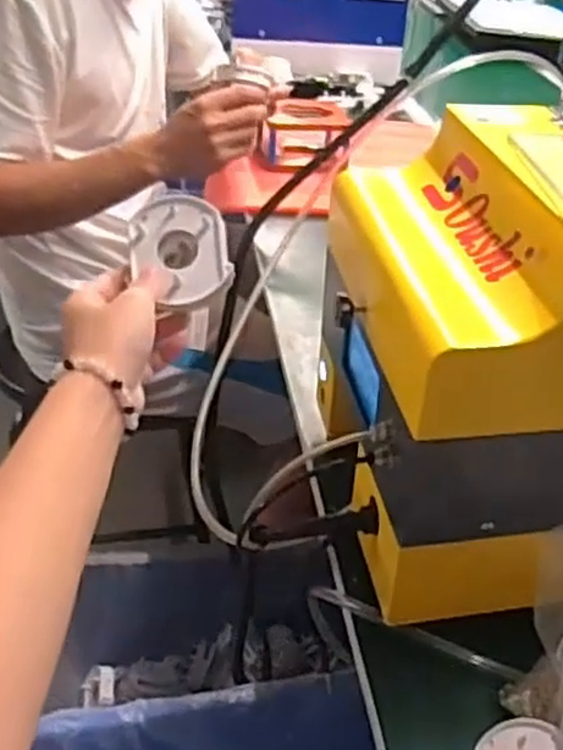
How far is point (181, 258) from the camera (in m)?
0.501
